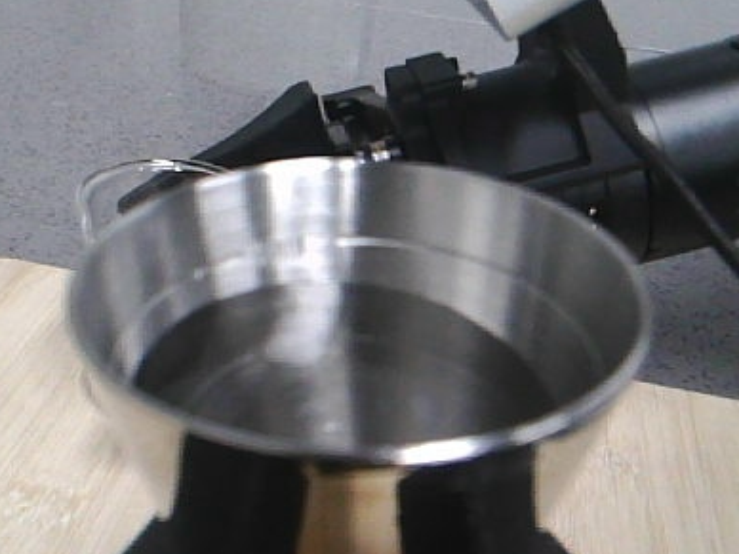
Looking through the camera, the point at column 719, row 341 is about 37.4cm away.
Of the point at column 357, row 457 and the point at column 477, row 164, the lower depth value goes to the point at column 357, row 457.
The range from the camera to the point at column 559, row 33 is 24.0cm.
